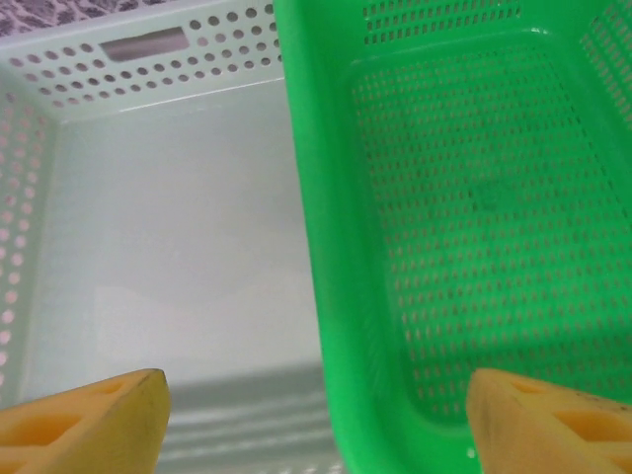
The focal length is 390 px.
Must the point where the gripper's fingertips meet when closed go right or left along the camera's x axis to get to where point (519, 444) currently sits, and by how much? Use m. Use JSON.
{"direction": "right", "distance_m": 0.037}

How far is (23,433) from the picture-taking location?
0.068 meters

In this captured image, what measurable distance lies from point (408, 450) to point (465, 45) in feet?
1.042

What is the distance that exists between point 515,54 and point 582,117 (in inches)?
3.02

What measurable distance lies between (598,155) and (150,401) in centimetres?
32.9

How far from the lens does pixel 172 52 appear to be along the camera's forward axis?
0.316 metres

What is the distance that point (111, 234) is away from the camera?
314 mm

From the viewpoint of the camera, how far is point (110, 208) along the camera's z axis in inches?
12.72

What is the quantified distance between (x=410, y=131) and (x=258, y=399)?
0.752ft

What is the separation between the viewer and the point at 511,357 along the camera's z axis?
0.241 metres

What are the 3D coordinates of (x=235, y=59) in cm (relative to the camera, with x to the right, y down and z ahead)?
(-6.8, -15.4, 32.7)

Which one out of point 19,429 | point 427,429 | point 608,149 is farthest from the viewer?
point 608,149

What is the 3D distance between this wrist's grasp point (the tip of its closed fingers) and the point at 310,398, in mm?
170

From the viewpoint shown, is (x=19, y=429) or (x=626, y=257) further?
(x=626, y=257)

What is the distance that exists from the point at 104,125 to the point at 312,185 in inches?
10.65

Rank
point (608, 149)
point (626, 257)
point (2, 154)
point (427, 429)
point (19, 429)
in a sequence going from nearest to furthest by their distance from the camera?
point (19, 429)
point (427, 429)
point (626, 257)
point (608, 149)
point (2, 154)

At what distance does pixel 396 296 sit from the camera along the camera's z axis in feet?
0.870

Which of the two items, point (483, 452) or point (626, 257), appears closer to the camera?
point (483, 452)

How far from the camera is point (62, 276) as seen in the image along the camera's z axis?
306mm

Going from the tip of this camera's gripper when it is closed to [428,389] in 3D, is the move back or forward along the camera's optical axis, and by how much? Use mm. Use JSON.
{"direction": "forward", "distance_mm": 149}

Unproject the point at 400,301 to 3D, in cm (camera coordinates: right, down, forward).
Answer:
(5.7, 4.1, 26.4)

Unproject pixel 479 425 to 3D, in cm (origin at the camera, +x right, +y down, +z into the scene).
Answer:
(3.7, 4.2, 8.8)

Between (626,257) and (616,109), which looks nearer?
(626,257)

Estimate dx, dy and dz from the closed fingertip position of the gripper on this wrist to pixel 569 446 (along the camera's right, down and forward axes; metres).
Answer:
(0.038, -0.004, -0.035)

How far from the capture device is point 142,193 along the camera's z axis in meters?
0.325

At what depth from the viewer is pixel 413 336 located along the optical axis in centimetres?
25.4

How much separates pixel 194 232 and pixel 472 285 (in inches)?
8.23
